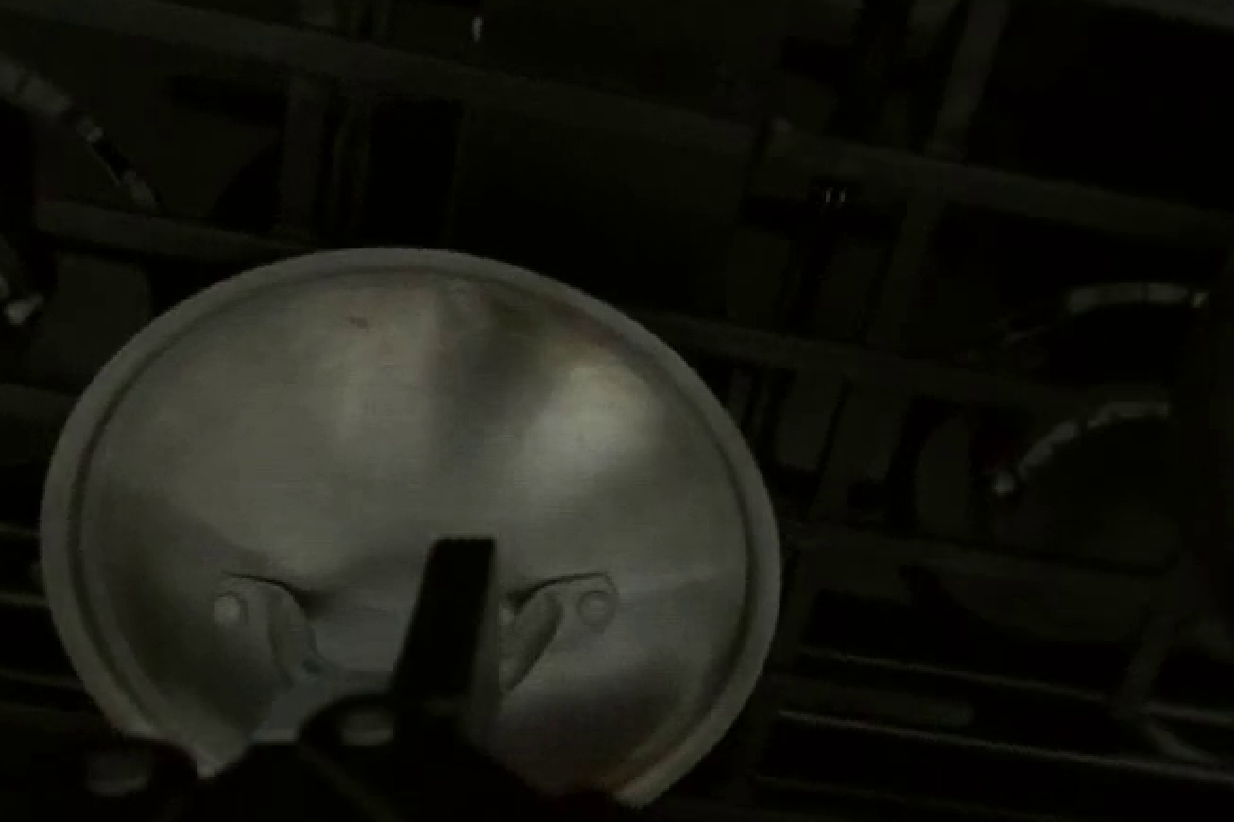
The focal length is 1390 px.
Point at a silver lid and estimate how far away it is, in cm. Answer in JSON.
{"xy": [382, 401], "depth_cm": 35.2}
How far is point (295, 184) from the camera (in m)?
0.339
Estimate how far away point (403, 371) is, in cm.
34.9
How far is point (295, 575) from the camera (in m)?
0.373
